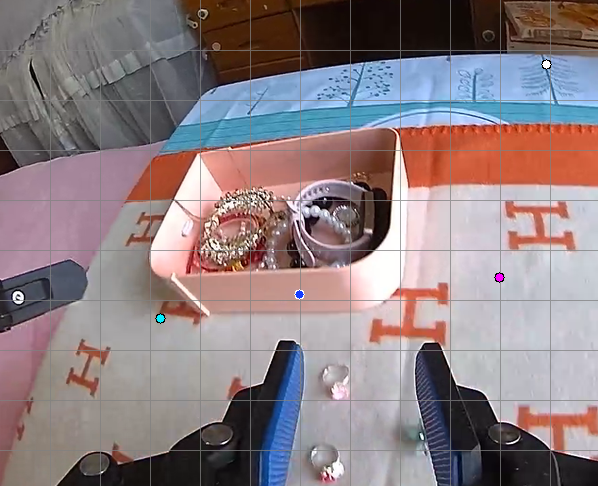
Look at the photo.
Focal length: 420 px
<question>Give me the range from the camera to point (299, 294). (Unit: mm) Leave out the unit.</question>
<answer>256</answer>
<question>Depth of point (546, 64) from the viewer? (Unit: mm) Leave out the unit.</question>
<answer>370</answer>
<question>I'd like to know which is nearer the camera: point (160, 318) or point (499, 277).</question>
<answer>point (499, 277)</answer>
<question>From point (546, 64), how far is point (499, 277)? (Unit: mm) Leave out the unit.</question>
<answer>295</answer>
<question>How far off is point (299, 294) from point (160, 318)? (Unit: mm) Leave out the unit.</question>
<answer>132</answer>
